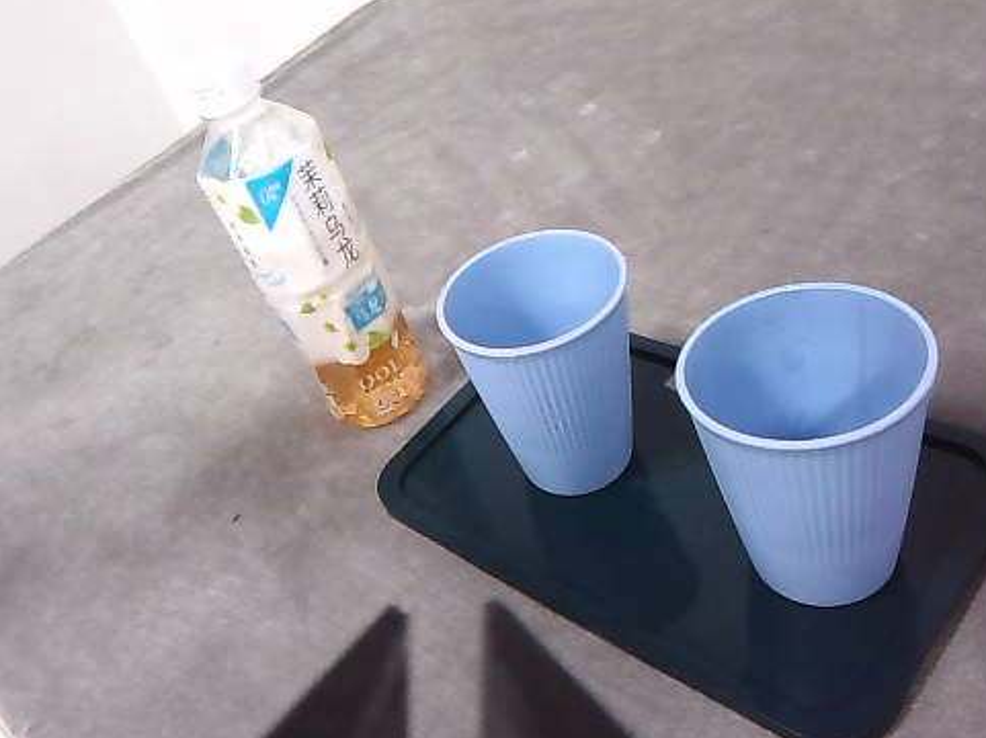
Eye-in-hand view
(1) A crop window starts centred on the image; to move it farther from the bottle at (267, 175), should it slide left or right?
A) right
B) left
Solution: A)
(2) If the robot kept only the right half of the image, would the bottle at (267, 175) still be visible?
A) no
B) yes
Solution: A)
